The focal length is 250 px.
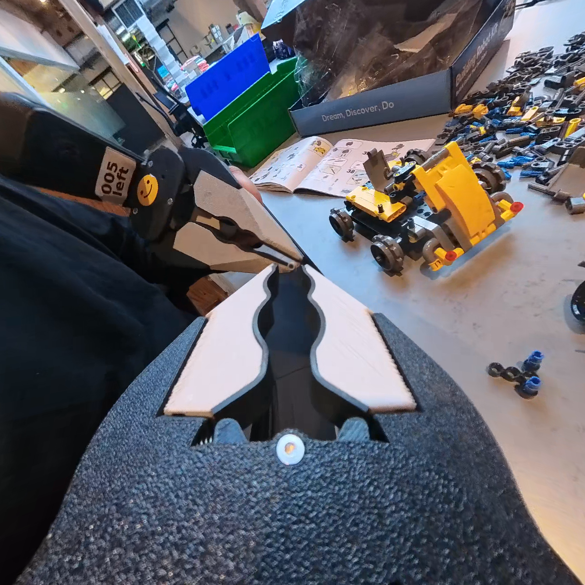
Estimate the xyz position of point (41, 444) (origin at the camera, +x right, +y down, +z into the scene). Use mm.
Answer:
(-174, 105, 170)

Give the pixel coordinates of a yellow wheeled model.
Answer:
(427, 209)

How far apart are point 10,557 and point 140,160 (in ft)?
0.902

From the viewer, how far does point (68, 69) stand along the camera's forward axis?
4483 mm

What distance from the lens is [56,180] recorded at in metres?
0.150

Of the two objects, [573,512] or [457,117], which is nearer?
[573,512]

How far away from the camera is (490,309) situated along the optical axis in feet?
0.613

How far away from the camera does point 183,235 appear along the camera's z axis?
18.9cm

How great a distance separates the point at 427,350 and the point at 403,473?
16.5 cm

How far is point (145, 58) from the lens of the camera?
13.181 ft

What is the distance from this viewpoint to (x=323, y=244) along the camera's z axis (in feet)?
1.043

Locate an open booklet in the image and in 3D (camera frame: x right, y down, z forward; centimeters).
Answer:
(316, 164), at (4.4, -23.4, 44.9)

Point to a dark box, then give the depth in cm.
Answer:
(395, 95), 38.0 cm

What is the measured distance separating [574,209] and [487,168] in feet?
0.235

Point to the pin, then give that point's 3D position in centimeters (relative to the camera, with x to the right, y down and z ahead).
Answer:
(532, 385), at (13.4, 5.2, 13.7)

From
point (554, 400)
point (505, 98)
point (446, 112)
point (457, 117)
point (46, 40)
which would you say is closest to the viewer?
point (554, 400)

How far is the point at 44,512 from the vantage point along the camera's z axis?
0.160m

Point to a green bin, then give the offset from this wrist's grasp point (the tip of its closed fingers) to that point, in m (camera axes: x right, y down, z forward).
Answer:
(253, 126), offset (-0.087, -0.354, 0.393)

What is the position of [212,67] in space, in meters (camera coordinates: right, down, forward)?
(-0.244, -0.683, 0.746)

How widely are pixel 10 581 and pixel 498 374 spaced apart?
320 mm

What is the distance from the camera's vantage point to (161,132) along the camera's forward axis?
4540 mm

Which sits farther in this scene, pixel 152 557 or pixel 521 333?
pixel 521 333
